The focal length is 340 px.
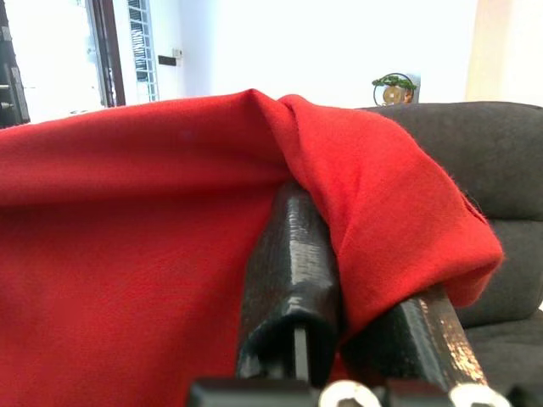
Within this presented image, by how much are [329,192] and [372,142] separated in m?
0.01

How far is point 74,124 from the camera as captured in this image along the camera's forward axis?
86 millimetres

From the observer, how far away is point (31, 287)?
0.10 meters

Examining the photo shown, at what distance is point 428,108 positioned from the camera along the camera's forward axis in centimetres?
67.1

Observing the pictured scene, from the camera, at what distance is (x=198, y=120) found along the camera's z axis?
80 millimetres

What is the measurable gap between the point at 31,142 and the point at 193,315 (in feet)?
0.20

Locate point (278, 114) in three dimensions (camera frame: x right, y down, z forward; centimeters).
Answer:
(0.2, -1.8, 7.4)

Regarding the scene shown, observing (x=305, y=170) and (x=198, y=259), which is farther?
(x=198, y=259)

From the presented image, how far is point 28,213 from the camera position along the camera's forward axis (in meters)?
0.10

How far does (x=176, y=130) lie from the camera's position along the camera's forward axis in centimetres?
8.2

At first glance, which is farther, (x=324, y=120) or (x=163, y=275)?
(x=163, y=275)

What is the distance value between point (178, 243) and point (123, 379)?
0.119ft

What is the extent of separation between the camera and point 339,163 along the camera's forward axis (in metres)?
0.07

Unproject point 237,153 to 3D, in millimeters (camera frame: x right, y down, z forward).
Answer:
(-8, -12, 86)

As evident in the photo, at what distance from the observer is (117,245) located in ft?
0.32

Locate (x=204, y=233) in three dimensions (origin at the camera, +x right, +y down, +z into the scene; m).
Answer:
(-0.018, 0.009, 0.093)

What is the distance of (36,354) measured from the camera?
96 mm

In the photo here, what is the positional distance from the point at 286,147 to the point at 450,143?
25.99 inches

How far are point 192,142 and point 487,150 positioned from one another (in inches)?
26.70

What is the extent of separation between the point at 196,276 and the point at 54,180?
1.84 inches
